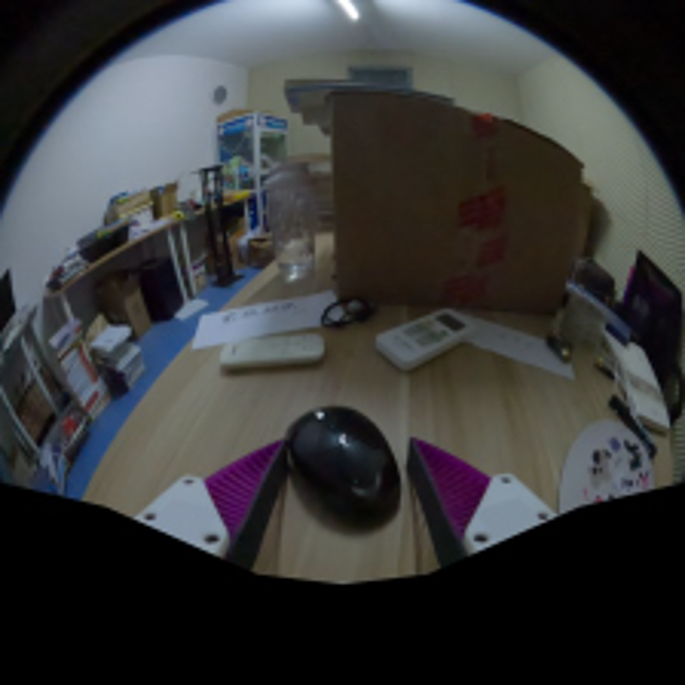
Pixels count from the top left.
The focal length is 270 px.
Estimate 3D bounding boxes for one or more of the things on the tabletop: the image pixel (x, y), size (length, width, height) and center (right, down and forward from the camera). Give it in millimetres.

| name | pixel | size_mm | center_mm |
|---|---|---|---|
| black computer mouse | [340, 454] | [85, 59, 41] | [3, 87, 172] |

